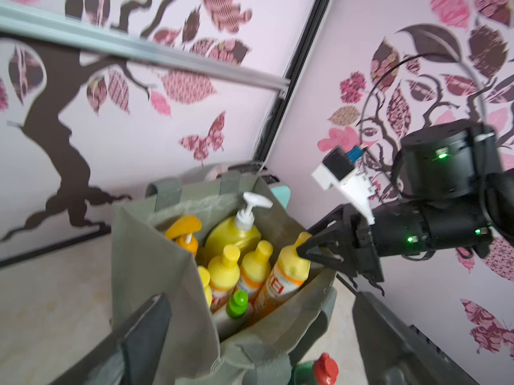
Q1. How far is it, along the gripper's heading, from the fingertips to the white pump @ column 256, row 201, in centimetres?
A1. 26.3

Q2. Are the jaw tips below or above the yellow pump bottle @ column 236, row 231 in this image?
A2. below

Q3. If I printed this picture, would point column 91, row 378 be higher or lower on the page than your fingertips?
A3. lower

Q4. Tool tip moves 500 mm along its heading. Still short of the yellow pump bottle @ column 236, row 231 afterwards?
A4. no

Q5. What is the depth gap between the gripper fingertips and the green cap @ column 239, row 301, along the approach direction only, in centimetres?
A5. 15.6

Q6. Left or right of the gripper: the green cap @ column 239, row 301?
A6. left

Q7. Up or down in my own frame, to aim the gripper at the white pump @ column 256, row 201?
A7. down

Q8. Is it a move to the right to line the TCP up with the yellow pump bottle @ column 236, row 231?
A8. no

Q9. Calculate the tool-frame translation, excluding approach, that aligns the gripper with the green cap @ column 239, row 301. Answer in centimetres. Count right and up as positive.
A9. [-3.2, -20.9]

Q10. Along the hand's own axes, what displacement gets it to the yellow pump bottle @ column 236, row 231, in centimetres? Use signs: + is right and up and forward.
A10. [-4.3, -16.5, 25.7]

